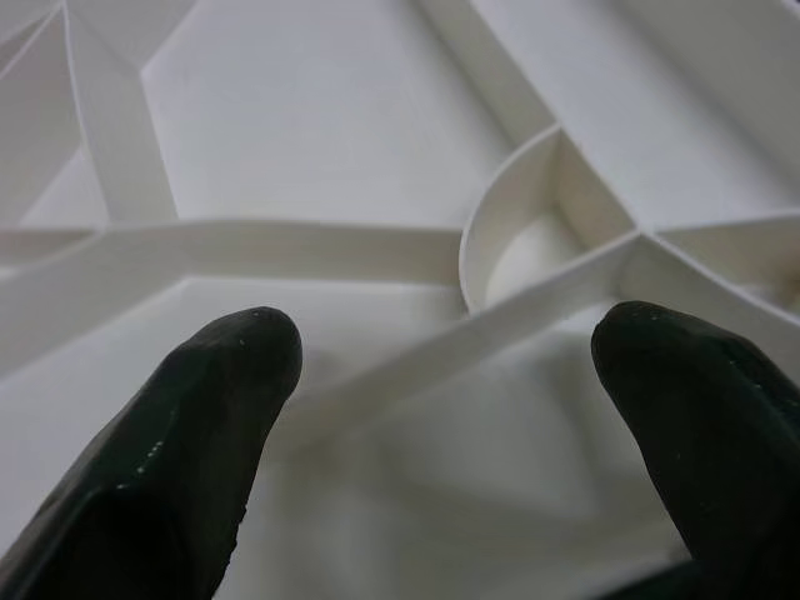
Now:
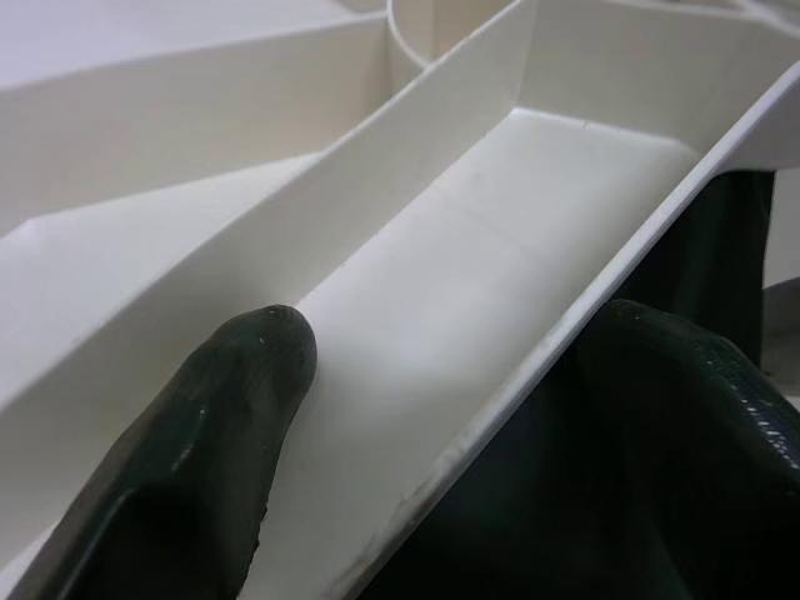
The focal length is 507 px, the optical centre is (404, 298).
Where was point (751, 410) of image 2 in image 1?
on the gripper
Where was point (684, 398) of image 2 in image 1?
on the gripper
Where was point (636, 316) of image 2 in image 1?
on the gripper
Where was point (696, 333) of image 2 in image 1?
on the gripper
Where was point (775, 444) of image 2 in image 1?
on the gripper
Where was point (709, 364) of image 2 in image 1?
on the gripper
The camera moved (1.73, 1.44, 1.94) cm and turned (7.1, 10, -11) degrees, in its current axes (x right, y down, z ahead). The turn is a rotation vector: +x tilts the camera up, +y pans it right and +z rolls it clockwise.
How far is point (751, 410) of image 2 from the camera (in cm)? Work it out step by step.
Match in image 1: it moves with the camera, so can't triangulate
Depth by eye ~ 6.1 cm
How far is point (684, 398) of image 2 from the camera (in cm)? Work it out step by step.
Match in image 1: it moves with the camera, so can't triangulate
Depth by eye ~ 6.9 cm
